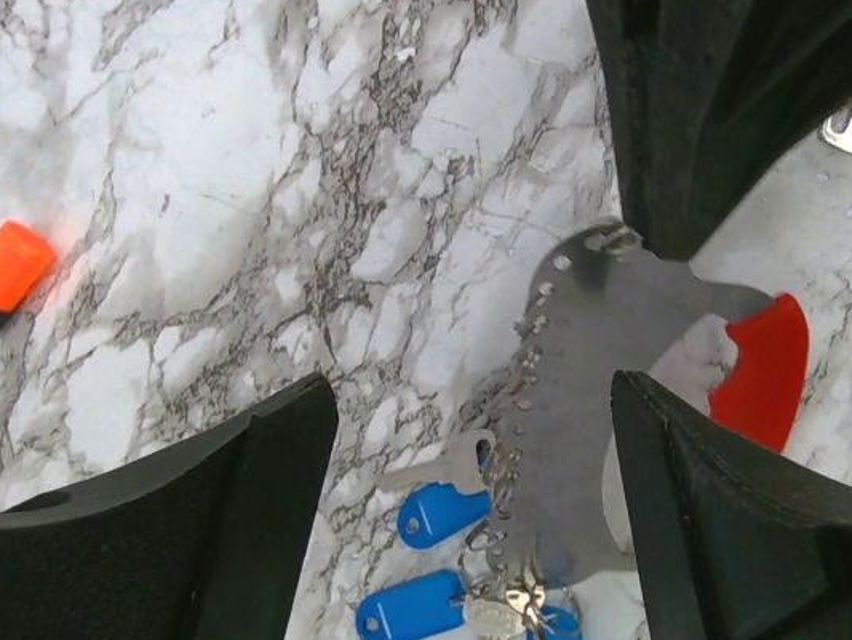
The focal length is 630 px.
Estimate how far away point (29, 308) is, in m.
0.285
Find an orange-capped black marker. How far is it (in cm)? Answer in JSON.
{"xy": [19, 256], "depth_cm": 27.3}
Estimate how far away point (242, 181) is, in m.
0.276
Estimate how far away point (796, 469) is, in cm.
8.8
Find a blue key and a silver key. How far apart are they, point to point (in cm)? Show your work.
Blue key: at (421, 608), depth ~ 23.8 cm
Silver key: at (456, 468), depth ~ 24.6 cm
Difference in the image plane ~ 5.4 cm
Depth difference = 24.6 - 23.8 = 0.8 cm
Straight-line distance = sqrt(difference in the image plane**2 + depth difference**2) = sqrt(5.4**2 + 0.8**2) = 5.5 cm
